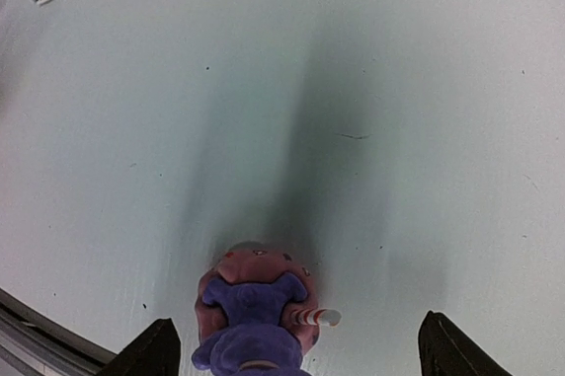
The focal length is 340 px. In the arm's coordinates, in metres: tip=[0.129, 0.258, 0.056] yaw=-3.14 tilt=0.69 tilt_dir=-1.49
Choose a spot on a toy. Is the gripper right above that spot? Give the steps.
Toy: pixel (259, 316)
Going straight down, the gripper lands at: (302, 318)
Gap right in the picture ≈ -0.018 m
Gap up in the picture ≈ 0.000 m
Picture right, in the arm's axes = (cos(yaw), sin(yaw)) = (cos(-3.14), sin(-3.14)) = (-1.000, -0.002)
Picture up, in the arm's axes = (-sin(yaw), cos(yaw)) = (0.002, -1.000)
Move = gap right * picture right + gap up * picture up = -0.018 * (-1.000, -0.002) + 0.000 * (0.002, -1.000) = (0.018, 0.000) m
Goal = tip + move = (0.129, 0.258) + (0.018, 0.000) = (0.147, 0.258) m
Distance to move = sqrt(0.018^2 + 0.000^2) = 0.018 m
Lined up (within 0.02 m)? 0.018 < 0.02, so yes
